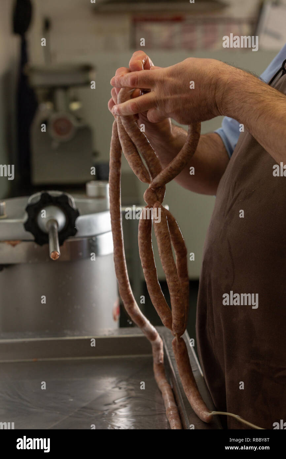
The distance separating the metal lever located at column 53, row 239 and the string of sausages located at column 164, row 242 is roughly 340 millimeters.
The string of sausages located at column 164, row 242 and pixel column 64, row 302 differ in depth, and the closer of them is the string of sausages located at column 164, row 242.
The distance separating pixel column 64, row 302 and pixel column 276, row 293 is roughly 556 millimeters.
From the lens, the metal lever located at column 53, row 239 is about 1289 millimeters away.
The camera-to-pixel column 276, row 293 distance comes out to 991 millimeters.
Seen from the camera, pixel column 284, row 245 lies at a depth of 989 millimeters.
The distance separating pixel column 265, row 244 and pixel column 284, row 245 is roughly 30 millimeters.
